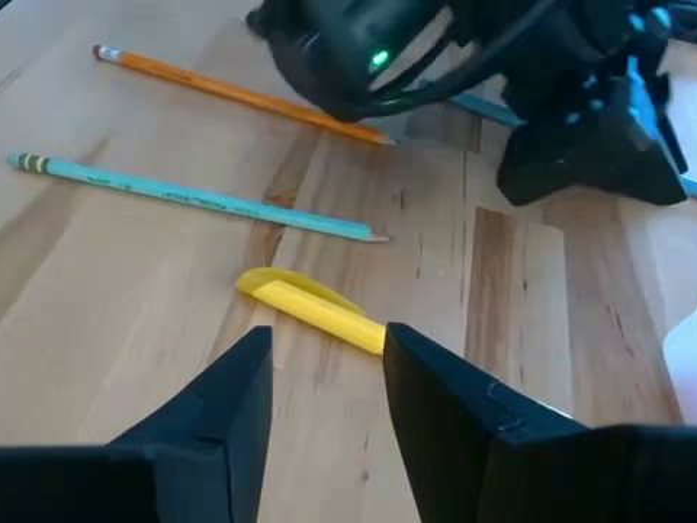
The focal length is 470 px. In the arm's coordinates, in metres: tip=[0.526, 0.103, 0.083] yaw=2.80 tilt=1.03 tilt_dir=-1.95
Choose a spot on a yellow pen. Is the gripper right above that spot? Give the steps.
Yellow pen: pixel (308, 308)
Going straight down, the gripper lands at: (298, 443)
Offset right in the picture ≈ 0.004 m
Offset up in the picture ≈ 0.048 m
Picture right, in the arm's axes = (cos(yaw), sin(yaw)) = (cos(2.80), sin(2.80)) = (-0.942, 0.335)
Picture up, in the arm's axes = (-sin(yaw), cos(yaw)) = (-0.335, -0.942)
Move = offset right * picture right + offset up * picture up = 0.004 * (-0.942, 0.335) + 0.048 * (-0.335, -0.942) = (-0.020, -0.044) m
Target = tip + move = (0.526, 0.103) + (-0.020, -0.044) = (0.506, 0.059) m
Length of the move = sqrt((-0.020)^2 + (-0.044)^2) = 0.048 m
Lined up (within 0.02 m)? 0.048 >= 0.02, so no
